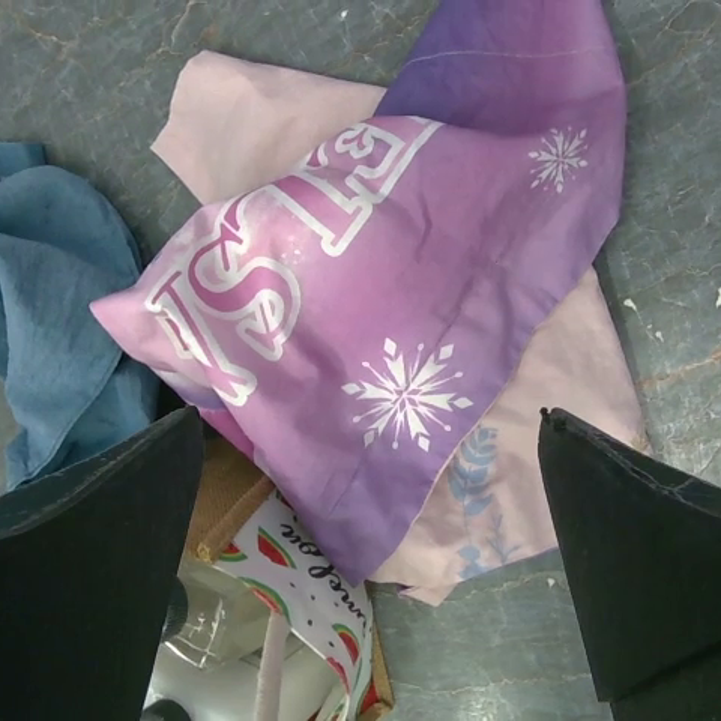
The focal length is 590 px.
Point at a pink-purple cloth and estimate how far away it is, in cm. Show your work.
Position in the image: (361, 301)
Edges: (251, 443), (624, 113)
Span in pixels = √((624 − 251)² + (443 − 113)²) = 498 px
Real span ≈ 26.5 cm
Depth = focal length × real span ÷ span in pixels = 590 × 26.5 ÷ 498 = 31.4 cm
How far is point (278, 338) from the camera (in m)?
0.321
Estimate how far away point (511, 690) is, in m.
0.405
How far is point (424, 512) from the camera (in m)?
0.365
